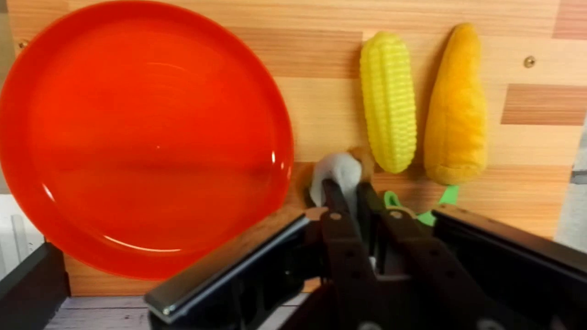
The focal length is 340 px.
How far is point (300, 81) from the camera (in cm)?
23.3
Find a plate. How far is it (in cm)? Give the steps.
Pixel: (146, 115)
Endpoints: (19, 206), (259, 60)
Size in pixels = sqrt((259 - 19)^2 + (206 - 60)^2) = 281 px
Actual size ≈ 18.4 cm
Distance = focal length * actual size / size in pixels = 340 * 18.4 / 281 = 22.3 cm
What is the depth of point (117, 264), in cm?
23.9
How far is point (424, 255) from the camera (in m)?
0.095
